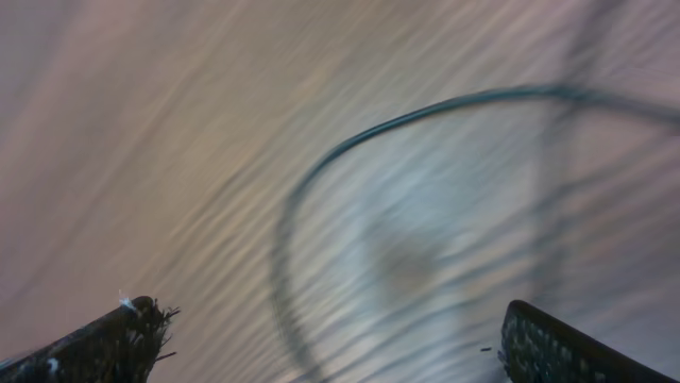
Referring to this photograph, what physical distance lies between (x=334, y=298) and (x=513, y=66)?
6.06 inches

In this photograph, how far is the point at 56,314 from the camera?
31.6 centimetres

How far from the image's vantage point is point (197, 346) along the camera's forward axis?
242 millimetres

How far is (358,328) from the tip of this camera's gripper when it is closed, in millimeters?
107

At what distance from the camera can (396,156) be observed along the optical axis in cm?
18.8

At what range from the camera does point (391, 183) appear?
18.8cm

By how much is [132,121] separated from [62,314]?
0.628 feet

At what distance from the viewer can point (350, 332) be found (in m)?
0.19

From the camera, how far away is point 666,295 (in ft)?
0.45

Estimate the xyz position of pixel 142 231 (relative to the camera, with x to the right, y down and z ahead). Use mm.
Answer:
(-153, 33, 271)

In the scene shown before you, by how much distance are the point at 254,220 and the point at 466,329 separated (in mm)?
139

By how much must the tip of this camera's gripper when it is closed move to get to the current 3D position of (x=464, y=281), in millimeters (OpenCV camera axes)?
(64, 10, 75)

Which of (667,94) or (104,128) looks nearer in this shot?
(667,94)

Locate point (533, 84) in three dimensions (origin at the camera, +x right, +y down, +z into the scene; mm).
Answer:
(93, -50, 161)

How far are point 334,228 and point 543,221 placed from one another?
0.11m

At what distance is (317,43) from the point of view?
21.2 cm

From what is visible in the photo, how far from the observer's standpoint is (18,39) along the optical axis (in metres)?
0.32

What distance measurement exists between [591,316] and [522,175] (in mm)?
67

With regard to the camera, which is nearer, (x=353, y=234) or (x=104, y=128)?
(x=353, y=234)

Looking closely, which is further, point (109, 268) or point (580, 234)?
point (109, 268)

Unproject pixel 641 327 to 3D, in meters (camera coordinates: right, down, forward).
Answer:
(0.125, 0.057, 0.141)

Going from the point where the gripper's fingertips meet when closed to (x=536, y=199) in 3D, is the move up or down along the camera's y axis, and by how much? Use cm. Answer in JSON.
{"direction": "up", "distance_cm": 3.0}

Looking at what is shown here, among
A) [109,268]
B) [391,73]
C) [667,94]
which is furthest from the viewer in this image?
[109,268]

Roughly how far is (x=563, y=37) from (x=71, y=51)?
0.40 metres

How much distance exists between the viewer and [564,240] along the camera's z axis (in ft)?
0.50

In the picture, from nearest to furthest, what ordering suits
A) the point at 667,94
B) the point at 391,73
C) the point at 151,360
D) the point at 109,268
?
the point at 151,360 → the point at 667,94 → the point at 391,73 → the point at 109,268

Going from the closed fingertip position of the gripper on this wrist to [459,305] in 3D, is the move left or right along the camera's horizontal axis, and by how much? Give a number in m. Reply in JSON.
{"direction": "right", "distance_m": 0.061}
